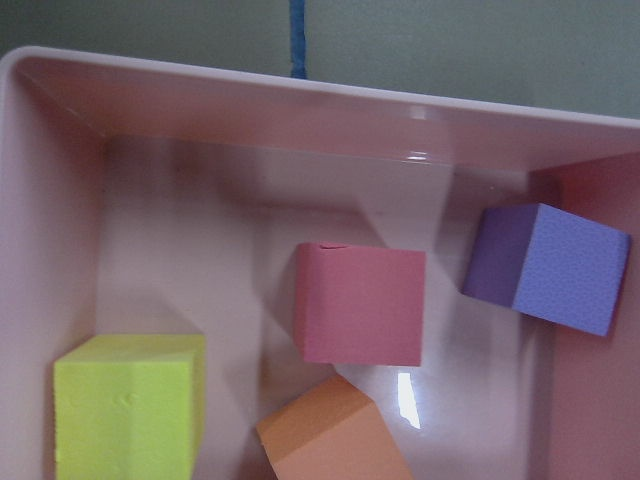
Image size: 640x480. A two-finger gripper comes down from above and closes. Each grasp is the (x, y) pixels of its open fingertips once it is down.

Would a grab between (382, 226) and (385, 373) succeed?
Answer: Yes

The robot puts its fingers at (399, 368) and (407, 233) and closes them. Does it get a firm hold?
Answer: Yes

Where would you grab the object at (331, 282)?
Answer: [[339, 224], [373, 372]]

